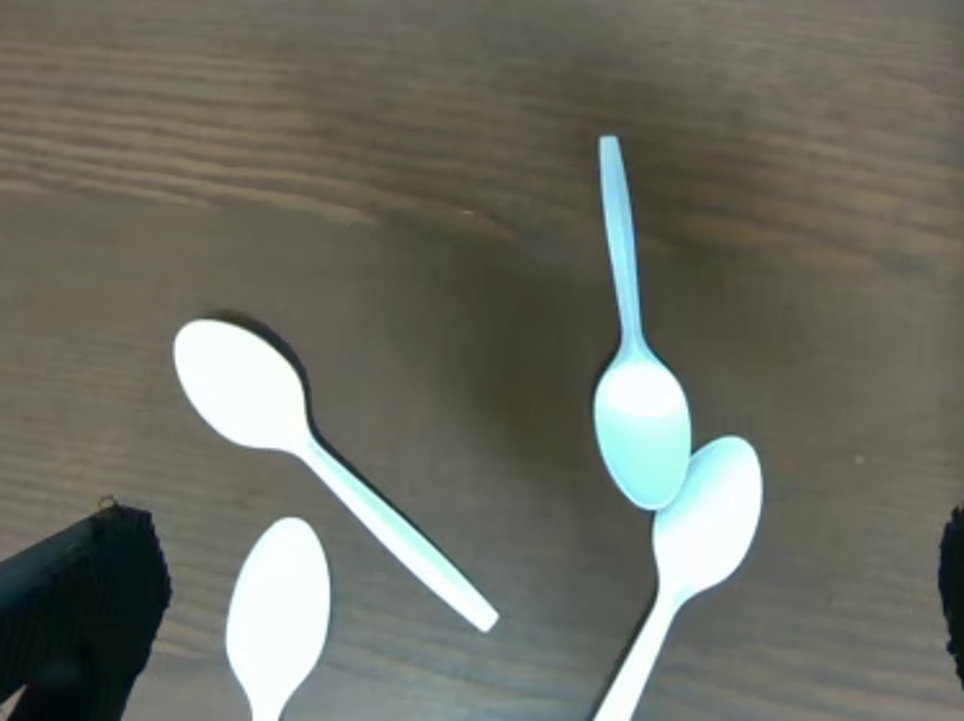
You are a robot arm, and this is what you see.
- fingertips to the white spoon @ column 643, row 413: 237 mm
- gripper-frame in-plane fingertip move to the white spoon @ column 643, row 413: 39 mm to the right, 126 mm down
